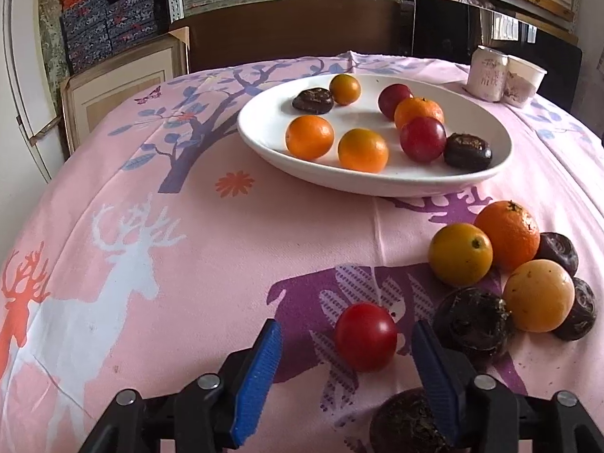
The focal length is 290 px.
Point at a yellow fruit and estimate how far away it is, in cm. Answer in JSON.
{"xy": [539, 293], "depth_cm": 12.3}
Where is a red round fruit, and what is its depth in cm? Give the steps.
Pixel: (364, 331)
Endpoints: (366, 302), (366, 371)
Apparent span = 371 − 302 = 69 px
Physical span ≈ 3.0 cm
Distance from the camera = focal length × physical span ÷ apparent span = 290 × 3.0 ÷ 69 = 12.6 cm
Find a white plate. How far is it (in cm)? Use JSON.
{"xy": [266, 114], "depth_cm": 26.4}
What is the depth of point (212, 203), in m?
0.20
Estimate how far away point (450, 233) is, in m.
0.15
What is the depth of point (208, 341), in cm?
13.5
